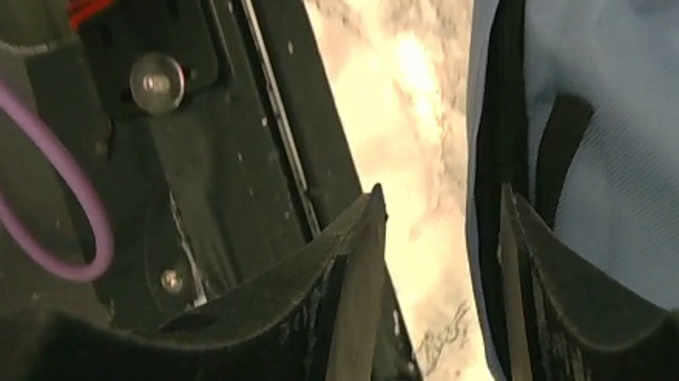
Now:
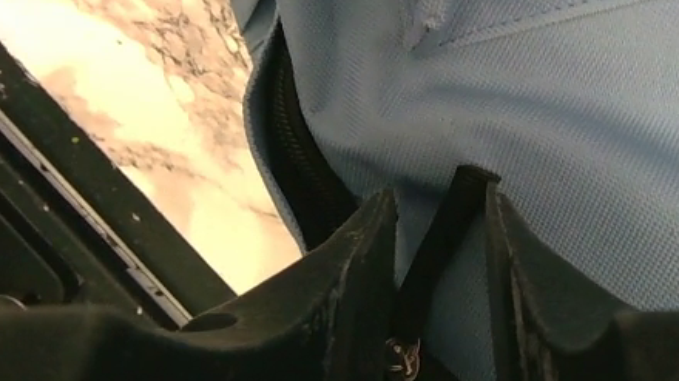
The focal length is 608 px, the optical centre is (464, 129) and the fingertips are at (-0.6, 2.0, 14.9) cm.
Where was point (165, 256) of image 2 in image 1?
[299, 88]
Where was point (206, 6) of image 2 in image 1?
out of view
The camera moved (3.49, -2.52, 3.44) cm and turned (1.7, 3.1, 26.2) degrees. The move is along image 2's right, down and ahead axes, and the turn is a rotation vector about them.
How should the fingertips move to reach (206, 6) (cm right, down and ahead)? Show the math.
Match in image 1: out of view, so can't triangulate
Depth by eye ≈ 24.0 cm
Right of the camera = (x - centre x) × depth / focal length = (206 - 464) × 24.0 / 608 = -10.2 cm
Down from the camera = (y - centre y) × depth / focal length = (6 - 129) × 24.0 / 608 = -4.9 cm
From the fingertips = (right, down, depth) - fingertips = (-10.2, -4.9, 24.0) - (-0.6, 2.0, 14.9) = (-9.6, -6.9, 9.1) cm
Would the fingertips close on that exact spot? no
